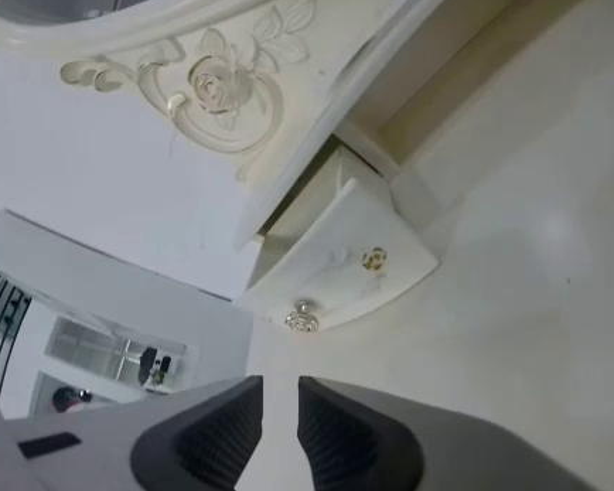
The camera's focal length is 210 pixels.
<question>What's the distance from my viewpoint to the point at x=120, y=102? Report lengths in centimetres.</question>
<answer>roughly 24.7 cm</answer>
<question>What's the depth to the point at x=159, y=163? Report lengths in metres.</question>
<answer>roughly 0.356 m</answer>
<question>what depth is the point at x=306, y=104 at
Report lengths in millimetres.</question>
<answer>roughly 220 mm</answer>
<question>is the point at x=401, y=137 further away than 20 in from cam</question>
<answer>no</answer>
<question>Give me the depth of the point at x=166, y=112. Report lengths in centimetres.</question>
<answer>roughly 21.0 cm</answer>
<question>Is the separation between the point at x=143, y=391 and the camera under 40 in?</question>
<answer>no</answer>
